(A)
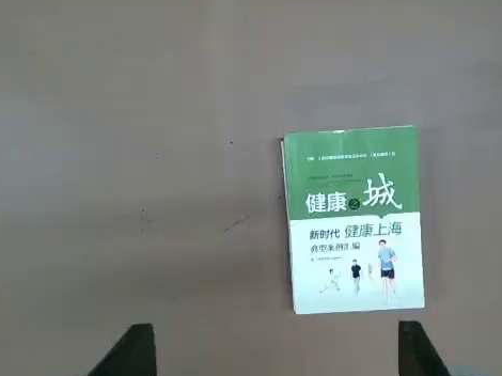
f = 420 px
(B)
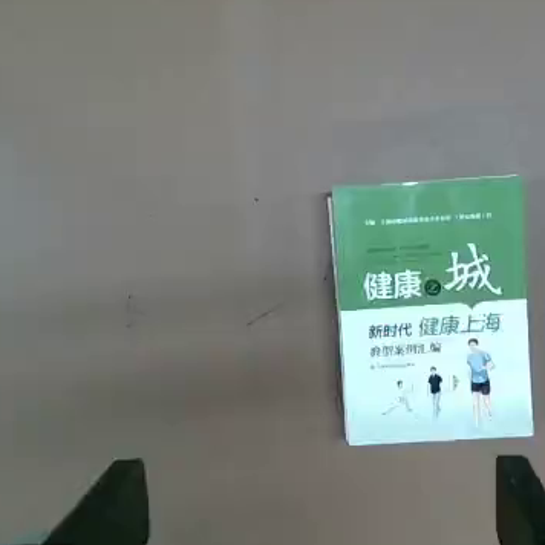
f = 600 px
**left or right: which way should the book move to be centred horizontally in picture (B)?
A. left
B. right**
A. left

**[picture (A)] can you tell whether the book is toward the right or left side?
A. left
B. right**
B. right

